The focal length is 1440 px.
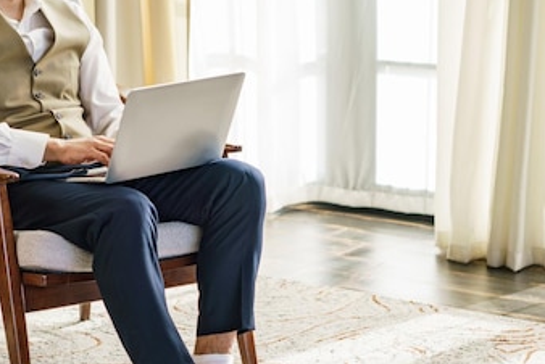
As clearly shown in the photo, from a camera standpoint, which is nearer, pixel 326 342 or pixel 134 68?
pixel 326 342

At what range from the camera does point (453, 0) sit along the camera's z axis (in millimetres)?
4085

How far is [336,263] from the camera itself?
4.07 meters

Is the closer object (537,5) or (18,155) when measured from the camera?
(18,155)

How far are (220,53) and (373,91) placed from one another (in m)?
0.51

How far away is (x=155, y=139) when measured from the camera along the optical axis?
279cm

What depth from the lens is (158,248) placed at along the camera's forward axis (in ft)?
9.39

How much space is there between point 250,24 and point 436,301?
1.33 metres

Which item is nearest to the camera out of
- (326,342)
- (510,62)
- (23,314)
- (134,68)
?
(23,314)

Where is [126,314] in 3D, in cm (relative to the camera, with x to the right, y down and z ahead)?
(-26, 24, 260)

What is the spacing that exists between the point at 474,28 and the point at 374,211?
35.1 inches

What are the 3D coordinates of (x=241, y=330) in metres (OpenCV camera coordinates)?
(-0.06, 0.29, 2.82)

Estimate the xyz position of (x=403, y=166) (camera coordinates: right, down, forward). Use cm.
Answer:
(42, -5, 464)

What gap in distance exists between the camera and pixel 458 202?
4.09 m

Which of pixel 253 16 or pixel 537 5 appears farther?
pixel 253 16

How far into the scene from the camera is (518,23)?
3.92 m

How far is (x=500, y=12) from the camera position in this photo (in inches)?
156

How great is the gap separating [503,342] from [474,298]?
1.29 feet

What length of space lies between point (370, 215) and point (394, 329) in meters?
1.22

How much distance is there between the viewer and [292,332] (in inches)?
134

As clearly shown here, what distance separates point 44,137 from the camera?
9.40ft

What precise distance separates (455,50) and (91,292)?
5.50ft

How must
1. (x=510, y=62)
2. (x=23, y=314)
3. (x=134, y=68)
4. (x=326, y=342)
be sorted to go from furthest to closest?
(x=134, y=68) > (x=510, y=62) > (x=326, y=342) > (x=23, y=314)
